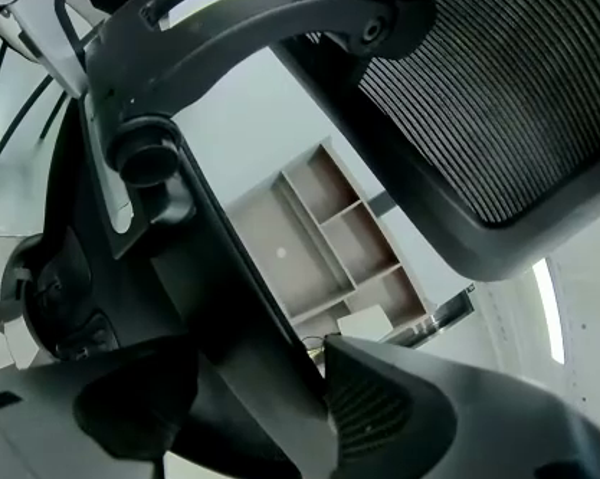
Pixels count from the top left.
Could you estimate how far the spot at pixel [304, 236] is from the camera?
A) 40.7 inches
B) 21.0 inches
A
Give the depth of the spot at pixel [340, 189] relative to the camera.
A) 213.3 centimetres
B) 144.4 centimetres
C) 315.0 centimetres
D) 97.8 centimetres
D
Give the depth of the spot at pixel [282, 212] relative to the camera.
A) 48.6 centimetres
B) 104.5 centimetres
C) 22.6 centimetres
B
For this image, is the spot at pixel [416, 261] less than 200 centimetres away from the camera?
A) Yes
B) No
A
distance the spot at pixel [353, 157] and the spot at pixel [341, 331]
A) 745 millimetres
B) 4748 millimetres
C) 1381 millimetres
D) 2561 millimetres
A
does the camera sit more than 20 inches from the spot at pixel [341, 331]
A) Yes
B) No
A
